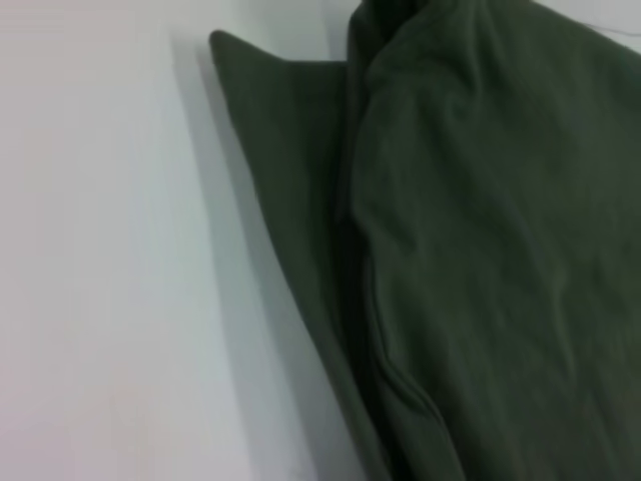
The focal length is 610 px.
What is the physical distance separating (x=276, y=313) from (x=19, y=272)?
83mm

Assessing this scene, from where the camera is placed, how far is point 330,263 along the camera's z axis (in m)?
0.231

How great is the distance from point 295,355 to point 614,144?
203 mm

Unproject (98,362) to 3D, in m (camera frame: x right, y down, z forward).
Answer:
(-0.065, 0.035, 0.185)

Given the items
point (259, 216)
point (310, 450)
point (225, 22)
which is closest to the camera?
point (310, 450)

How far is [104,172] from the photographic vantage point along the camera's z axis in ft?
0.701

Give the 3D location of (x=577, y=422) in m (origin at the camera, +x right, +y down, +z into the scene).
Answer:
(0.102, 0.069, 0.239)

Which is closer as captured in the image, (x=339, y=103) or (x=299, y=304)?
(x=299, y=304)

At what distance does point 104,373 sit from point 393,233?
0.112 meters

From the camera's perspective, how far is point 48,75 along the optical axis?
0.729ft

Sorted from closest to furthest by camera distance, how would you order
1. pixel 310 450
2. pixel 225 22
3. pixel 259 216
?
pixel 310 450, pixel 259 216, pixel 225 22

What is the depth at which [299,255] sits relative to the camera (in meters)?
0.227

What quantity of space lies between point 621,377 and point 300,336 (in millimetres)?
142

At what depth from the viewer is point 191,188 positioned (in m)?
0.224

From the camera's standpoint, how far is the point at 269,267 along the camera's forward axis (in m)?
0.222

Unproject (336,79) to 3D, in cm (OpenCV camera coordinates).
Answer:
(1.0, -7.4, 27.4)

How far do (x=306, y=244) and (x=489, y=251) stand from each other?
0.075m

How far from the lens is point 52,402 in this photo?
0.577ft

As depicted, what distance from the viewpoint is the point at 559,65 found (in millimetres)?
315

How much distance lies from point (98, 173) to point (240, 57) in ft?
0.267

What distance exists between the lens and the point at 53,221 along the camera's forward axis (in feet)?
0.654

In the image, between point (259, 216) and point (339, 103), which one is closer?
point (259, 216)

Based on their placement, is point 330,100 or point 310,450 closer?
point 310,450
